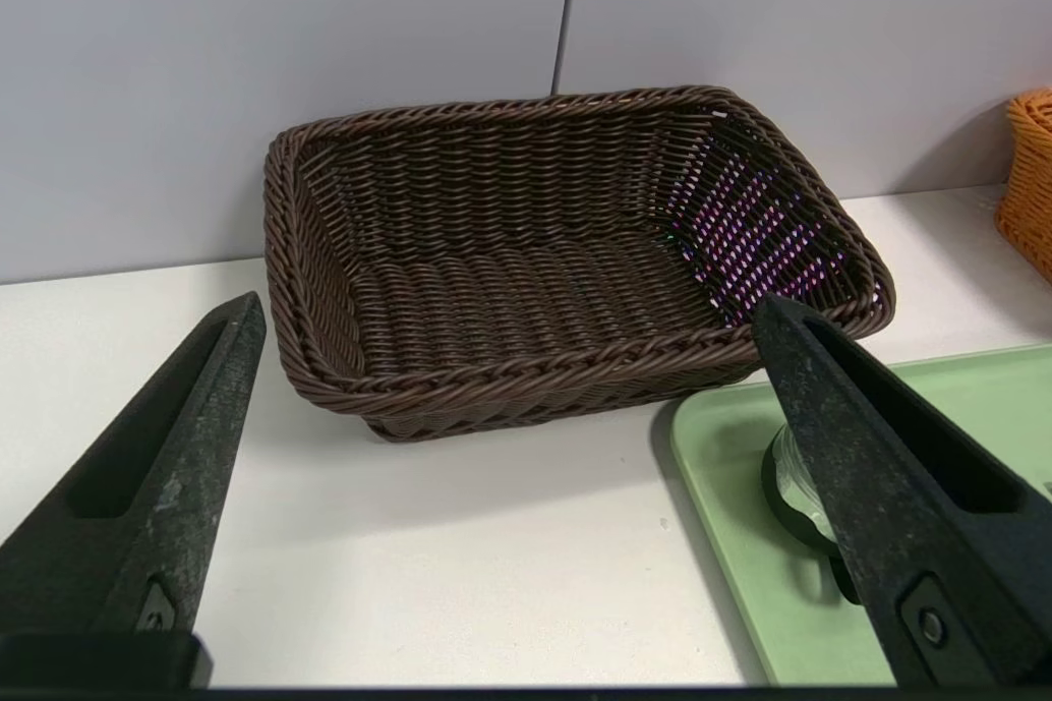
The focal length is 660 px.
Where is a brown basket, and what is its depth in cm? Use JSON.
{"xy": [518, 374], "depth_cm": 28.0}
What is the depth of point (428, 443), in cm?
36.7
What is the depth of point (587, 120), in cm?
40.2
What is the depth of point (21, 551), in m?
0.068
